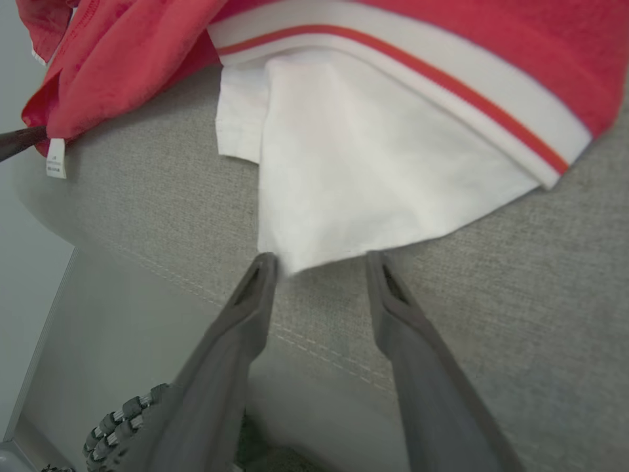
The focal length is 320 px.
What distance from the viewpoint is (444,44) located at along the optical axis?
3.60 inches

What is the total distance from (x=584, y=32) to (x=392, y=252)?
8.1cm

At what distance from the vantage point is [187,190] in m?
0.185

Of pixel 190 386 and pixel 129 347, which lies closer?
pixel 190 386

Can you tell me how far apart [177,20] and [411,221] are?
0.457 feet

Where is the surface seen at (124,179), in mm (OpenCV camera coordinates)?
(-134, -40, 223)

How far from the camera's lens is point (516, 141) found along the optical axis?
0.090m

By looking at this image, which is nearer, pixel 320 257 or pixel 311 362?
pixel 320 257

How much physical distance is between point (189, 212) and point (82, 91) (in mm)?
115

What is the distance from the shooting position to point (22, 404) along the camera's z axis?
82.1 cm

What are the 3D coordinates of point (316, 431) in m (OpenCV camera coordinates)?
(0.002, 0.277, 0.457)

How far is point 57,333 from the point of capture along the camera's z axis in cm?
82.1

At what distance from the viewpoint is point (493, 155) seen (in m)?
0.096

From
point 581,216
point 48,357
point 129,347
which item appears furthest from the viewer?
point 48,357

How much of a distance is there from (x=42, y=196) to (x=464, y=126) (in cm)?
38.3

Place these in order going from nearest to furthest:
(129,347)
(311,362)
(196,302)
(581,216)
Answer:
(581,216) < (311,362) < (196,302) < (129,347)

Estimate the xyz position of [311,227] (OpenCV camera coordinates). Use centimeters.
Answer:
(-0.1, -0.3, 10.2)

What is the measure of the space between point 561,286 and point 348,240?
64 mm

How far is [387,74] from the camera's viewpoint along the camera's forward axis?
109mm

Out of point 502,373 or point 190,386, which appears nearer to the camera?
point 190,386

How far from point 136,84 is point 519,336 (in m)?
0.216

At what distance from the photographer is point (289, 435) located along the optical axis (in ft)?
1.537

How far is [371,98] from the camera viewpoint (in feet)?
0.381
